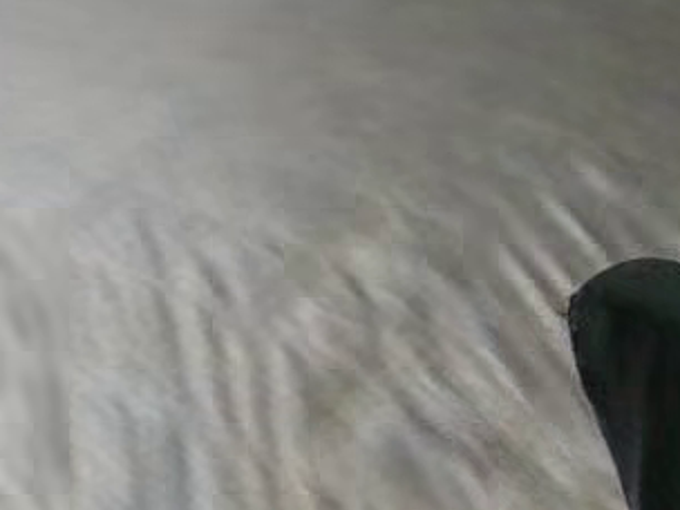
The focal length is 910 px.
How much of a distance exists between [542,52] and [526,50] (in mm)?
16

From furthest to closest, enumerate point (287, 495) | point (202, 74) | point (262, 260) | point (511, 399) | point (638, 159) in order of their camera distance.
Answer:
point (202, 74) > point (638, 159) > point (262, 260) > point (511, 399) > point (287, 495)

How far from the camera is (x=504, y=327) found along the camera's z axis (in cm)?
62.7

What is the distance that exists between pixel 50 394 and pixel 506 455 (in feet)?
0.904

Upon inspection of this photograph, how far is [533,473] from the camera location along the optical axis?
0.530 metres

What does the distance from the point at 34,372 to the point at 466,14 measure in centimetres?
68.1

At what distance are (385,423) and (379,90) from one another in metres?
0.427

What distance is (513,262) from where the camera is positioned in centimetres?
68.4

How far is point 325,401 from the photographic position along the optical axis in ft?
1.854

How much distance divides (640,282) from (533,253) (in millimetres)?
603

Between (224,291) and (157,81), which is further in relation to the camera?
(157,81)

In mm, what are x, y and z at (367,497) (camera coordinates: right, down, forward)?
(14, 133, 510)

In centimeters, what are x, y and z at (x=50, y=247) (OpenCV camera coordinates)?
(-22.1, -0.6, 67.7)

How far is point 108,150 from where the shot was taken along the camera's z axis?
79.0cm

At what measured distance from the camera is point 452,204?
0.740 meters

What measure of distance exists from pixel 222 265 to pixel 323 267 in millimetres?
73

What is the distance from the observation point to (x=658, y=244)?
27.98 inches

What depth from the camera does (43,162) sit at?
0.770 m

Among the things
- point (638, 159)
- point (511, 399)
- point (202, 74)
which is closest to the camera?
point (511, 399)

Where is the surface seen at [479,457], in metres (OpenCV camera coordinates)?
(0.077, 0.114, 0.537)

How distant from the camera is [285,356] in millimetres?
593

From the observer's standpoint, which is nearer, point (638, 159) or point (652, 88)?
point (638, 159)

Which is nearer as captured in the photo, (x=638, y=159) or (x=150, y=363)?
(x=150, y=363)
